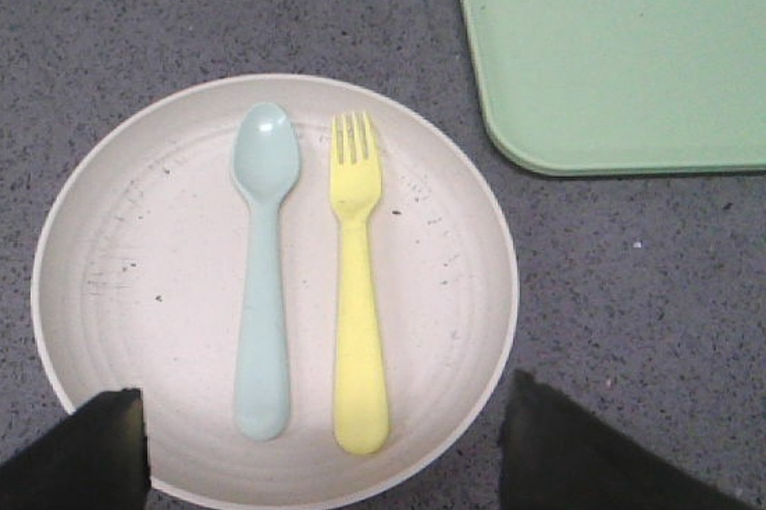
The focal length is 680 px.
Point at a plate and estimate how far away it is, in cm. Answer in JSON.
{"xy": [141, 277], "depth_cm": 30.3}
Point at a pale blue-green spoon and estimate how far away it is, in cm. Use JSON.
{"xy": [264, 268], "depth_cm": 30.1}
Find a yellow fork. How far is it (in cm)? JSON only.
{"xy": [356, 282], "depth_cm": 29.5}
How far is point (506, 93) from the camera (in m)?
0.357
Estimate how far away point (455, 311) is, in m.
0.299
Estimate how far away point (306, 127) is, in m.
0.337
